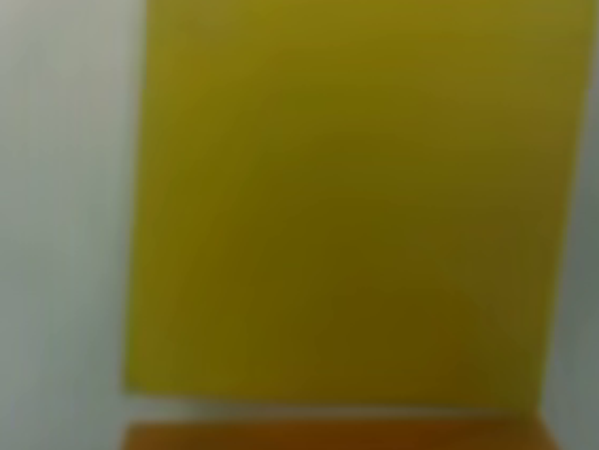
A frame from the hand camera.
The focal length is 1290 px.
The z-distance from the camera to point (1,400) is 0.15 m.
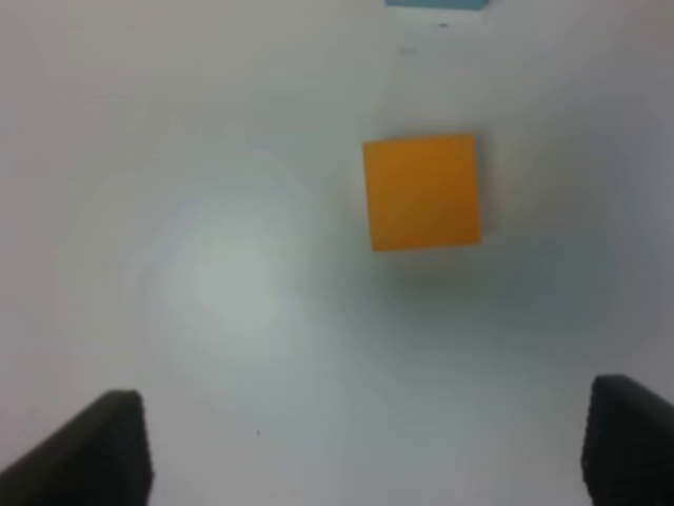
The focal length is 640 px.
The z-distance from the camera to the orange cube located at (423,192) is 0.24 m.
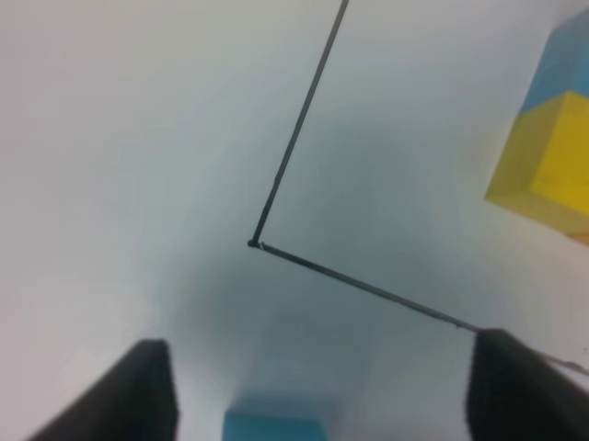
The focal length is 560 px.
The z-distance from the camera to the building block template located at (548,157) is 0.20 m.
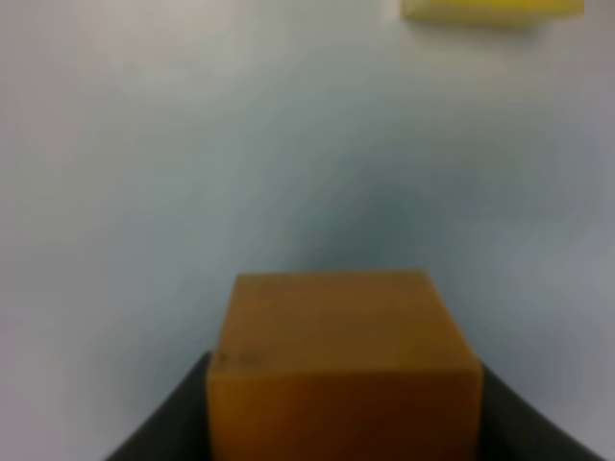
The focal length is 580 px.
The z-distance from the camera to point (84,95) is 0.20 m.
